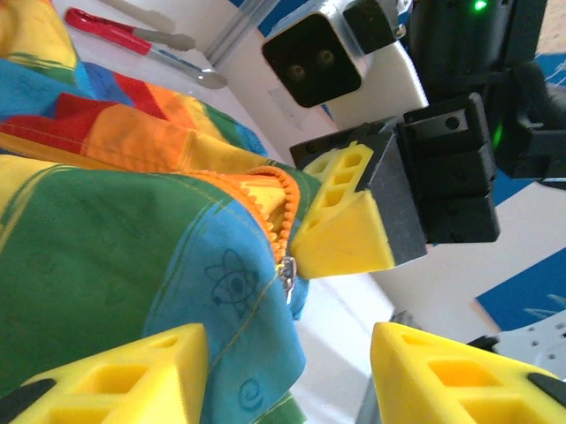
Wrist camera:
From where the picture was taken, the surface at (531, 73) is about twenty-one centimetres away.
The direct distance between the surface at (73, 274) and the surface at (90, 41) works out to forty-seven centimetres.
The distance from the camera to the surface at (90, 41) comes out to forty-six centimetres.
The direct distance between the surface at (409, 378) and the surface at (521, 310) works out to seventy-four centimetres.
The surface at (73, 274) lies at roughly ten centimetres from the camera.
From the lens, the surface at (294, 231) is about thirteen centimetres away.
Of the surface at (409, 378) and the surface at (521, 310), the shallower in depth is the surface at (409, 378).
The image puts the surface at (368, 359) at a depth of forty-seven centimetres.
